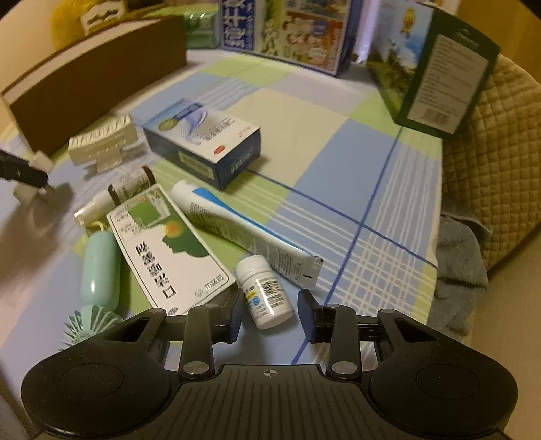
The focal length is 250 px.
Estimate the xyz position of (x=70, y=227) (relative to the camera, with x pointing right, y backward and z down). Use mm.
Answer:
(-213, -206, -7)

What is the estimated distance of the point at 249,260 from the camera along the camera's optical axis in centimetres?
17.5

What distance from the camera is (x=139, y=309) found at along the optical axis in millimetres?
173

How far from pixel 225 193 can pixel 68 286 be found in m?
0.180

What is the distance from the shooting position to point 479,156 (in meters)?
0.401

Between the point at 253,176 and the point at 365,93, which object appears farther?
the point at 365,93

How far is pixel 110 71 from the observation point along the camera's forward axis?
279mm

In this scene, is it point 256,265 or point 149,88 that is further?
point 149,88

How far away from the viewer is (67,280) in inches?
6.94

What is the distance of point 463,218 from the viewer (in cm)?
46.2

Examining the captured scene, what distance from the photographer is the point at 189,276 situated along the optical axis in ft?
0.524

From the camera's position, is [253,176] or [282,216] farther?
[253,176]

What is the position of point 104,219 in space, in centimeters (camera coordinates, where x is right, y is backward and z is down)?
(-14.7, -18.9, -1.3)

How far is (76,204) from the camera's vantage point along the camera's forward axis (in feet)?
0.728

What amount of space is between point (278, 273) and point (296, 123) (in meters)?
0.210

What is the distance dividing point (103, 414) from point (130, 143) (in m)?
0.289

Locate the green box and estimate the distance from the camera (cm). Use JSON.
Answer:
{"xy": [169, 249], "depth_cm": 16.9}

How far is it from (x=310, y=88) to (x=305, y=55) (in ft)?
0.340
